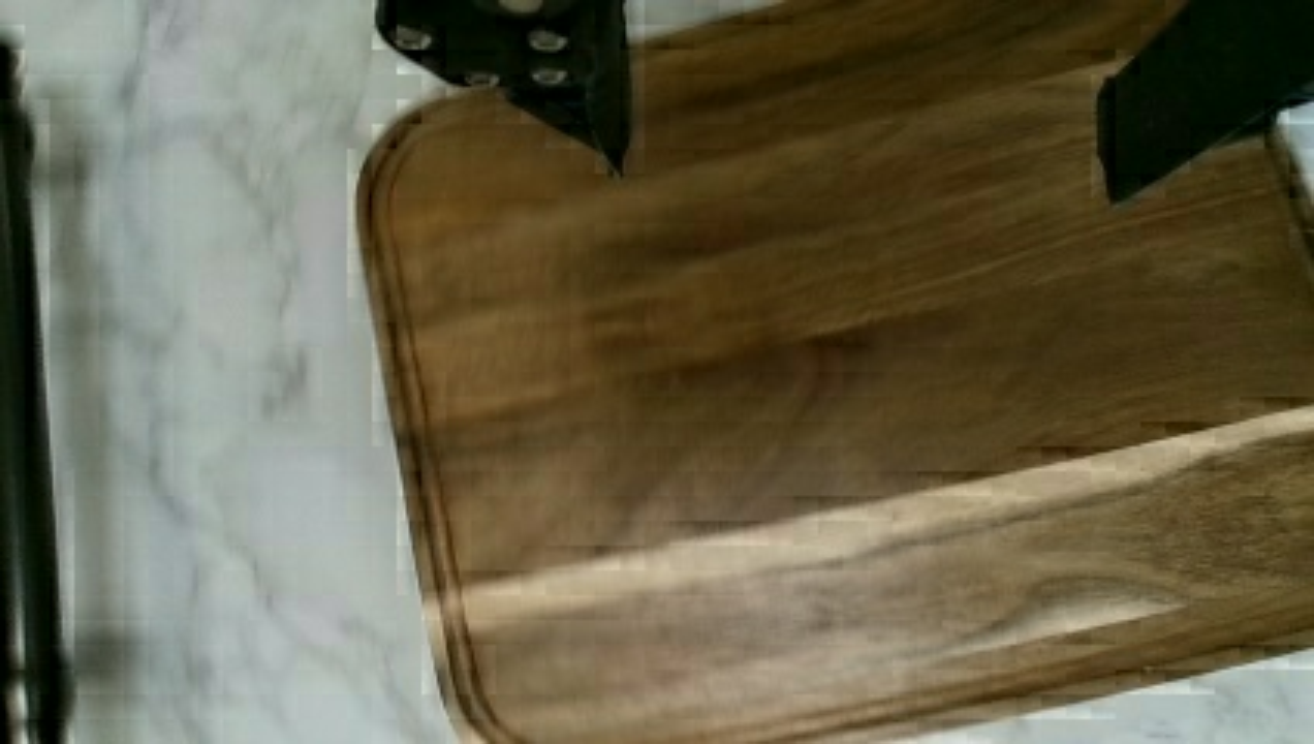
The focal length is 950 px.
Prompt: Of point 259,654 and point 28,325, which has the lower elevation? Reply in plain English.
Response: The one that's lower is point 259,654.

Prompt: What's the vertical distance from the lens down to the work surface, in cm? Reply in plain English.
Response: The lens's height over the work surface is 40.4 cm.

